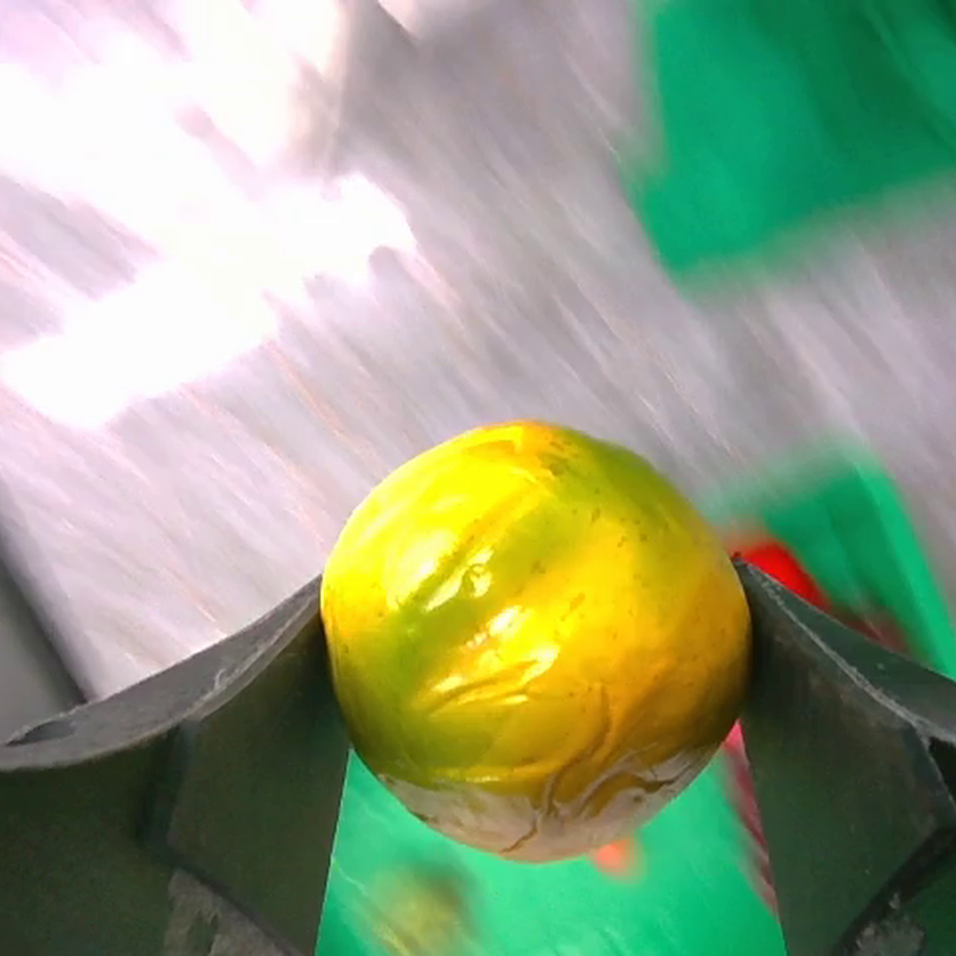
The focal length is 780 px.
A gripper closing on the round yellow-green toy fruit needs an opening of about 6.0 centimeters.
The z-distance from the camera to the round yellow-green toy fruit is 9.9 centimeters.
